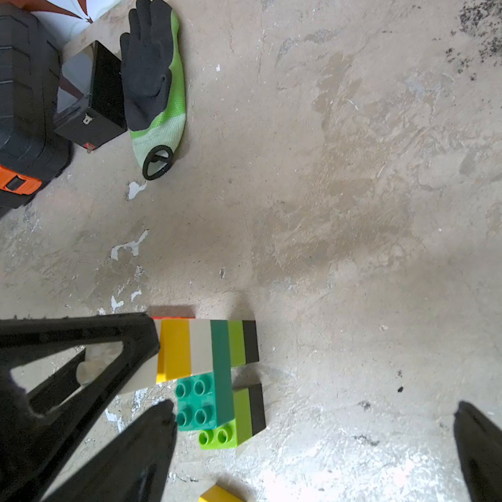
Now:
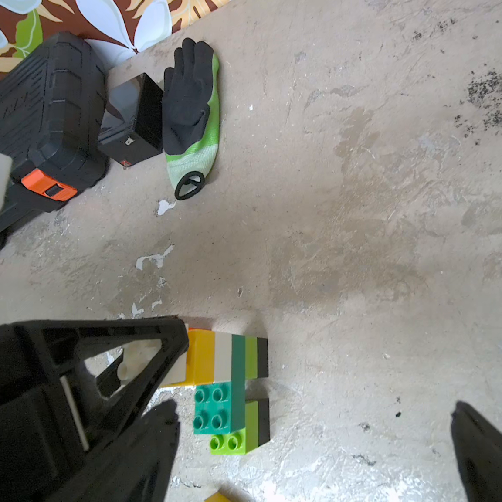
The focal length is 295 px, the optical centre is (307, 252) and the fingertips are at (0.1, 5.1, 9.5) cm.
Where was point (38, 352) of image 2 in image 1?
out of view
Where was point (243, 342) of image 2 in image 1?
[226, 328]
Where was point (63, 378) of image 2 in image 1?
out of view
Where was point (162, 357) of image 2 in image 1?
[121, 364]
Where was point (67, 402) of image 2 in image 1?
out of view
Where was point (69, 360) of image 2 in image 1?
out of view
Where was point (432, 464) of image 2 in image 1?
[440, 439]
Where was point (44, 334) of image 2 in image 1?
out of view
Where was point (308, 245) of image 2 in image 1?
[291, 215]
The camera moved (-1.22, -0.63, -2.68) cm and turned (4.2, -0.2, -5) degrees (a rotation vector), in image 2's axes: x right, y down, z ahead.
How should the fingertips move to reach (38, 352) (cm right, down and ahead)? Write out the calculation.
In image 1: out of view, so can't triangulate
Estimated depth: about 10.1 cm
Right of the camera: about -9.3 cm
Down from the camera: about 3.2 cm
Offset = (right, down, depth) - fingertips = (-9.3, 3.2, 10.1) - (0.1, 5.1, 9.5) = (-9.4, -1.9, 0.6) cm
Is that point where the fingertips would close? no
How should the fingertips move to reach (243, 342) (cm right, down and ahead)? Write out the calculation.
In image 1: (226, 328)
Lens distortion: small
With the camera's turn undone = (226, 328) rotated by (-4.2, 0.2, 5) degrees = (218, 344)
Parallax in x = 218 - 243 = -25 px
Pixels from centre = 218 - 307 = -89 px
Depth = (focal length * move right - pixels from centre * move ahead) / parallax = (295 * (-1.22) - (-89) * (-2.68)) / (-25) = (-359.9 - 238.52) / (-25) = -598.42 / (-25) = 23.9 cm
Right of the camera: about -5.2 cm
Down from the camera: about 6.8 cm
Offset = (right, down, depth) - fingertips = (-5.2, 6.8, 23.9) - (0.1, 5.1, 9.5) = (-5.3, 1.7, 14.4) cm
Is that point where the fingertips would close? no
